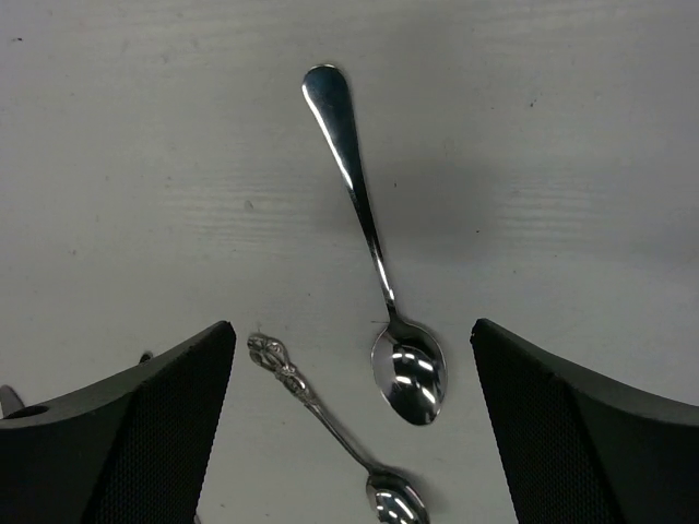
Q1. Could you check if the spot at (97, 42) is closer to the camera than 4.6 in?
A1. Nope

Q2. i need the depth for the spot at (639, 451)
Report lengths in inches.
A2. 2.4 in

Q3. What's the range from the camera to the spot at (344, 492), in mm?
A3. 271 mm

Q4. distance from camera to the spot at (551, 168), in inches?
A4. 6.5 in

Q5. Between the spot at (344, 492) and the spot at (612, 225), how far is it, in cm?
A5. 21.8 cm

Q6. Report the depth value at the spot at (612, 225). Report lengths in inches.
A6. 6.8 in

